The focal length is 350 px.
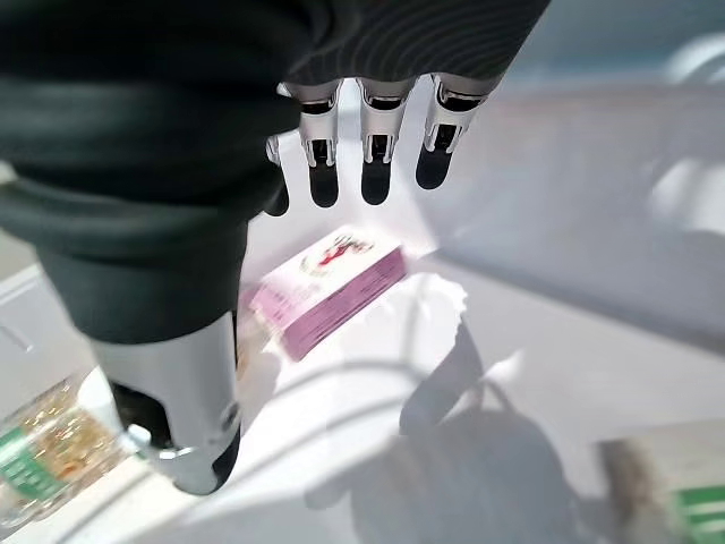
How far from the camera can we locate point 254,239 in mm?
267

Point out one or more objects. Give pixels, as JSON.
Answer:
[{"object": "pink box", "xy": [330, 289]}]

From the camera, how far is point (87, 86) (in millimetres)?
41

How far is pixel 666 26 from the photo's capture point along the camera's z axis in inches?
3.90
